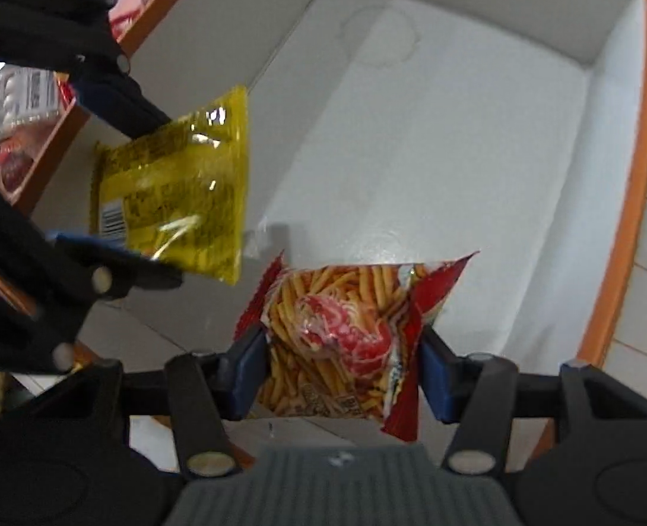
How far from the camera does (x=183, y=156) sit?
0.551 feet

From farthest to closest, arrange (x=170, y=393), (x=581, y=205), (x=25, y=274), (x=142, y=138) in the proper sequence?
(x=581, y=205)
(x=142, y=138)
(x=25, y=274)
(x=170, y=393)

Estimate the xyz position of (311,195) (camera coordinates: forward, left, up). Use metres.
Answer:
(0.267, 0.007, 0.040)

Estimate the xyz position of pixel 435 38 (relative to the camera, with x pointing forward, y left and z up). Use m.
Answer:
(0.281, -0.079, 0.159)

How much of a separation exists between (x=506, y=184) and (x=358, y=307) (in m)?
0.176

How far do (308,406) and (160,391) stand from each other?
0.055 metres

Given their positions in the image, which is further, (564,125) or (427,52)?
(427,52)

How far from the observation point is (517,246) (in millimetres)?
244

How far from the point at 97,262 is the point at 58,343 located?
0.109 feet

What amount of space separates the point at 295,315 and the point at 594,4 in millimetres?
268

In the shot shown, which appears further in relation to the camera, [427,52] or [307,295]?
[427,52]

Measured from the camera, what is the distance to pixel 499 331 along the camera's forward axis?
23.6 cm

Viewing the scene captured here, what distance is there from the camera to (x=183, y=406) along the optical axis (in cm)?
7.5

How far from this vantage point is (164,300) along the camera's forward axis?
261mm

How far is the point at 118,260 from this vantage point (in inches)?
5.92

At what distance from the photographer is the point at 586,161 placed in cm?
22.0

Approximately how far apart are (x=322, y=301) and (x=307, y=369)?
0.020m

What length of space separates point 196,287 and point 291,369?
152mm

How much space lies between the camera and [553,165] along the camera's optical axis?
0.824 ft

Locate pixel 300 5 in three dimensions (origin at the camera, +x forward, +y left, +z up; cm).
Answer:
(29.9, 2.0, 19.5)

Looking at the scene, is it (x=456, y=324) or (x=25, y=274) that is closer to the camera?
(x=25, y=274)

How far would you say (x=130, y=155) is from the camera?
17.9cm

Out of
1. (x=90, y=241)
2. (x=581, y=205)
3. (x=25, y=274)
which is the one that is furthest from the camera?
(x=581, y=205)
